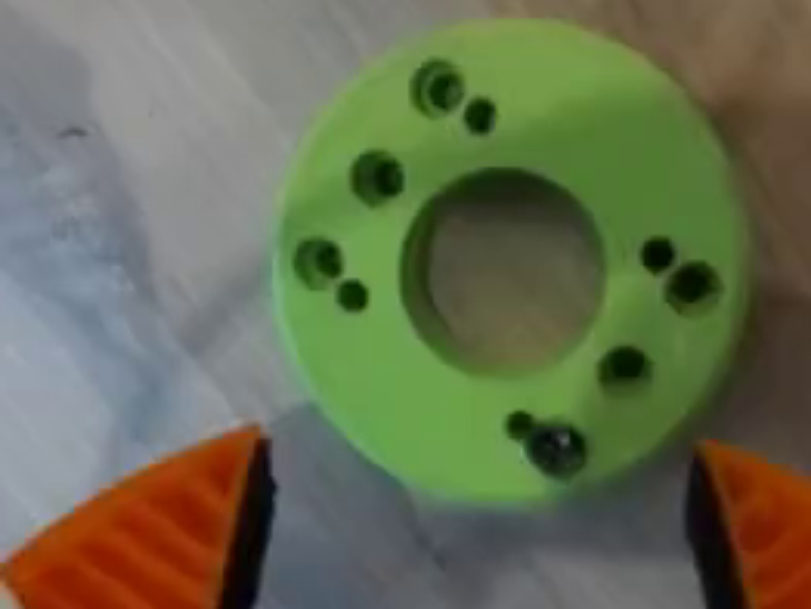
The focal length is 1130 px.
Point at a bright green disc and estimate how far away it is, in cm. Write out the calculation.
Location: (648, 180)
Edges: (510, 20), (510, 505)
Apparent size = 505 - 20 = 485 px
Real size ≈ 8.7 cm
Depth = focal length · real size / apparent size = 1130 · 8.7 / 485 = 20.3 cm
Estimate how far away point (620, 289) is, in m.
0.203
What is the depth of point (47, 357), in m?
0.246
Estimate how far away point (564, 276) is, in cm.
22.1
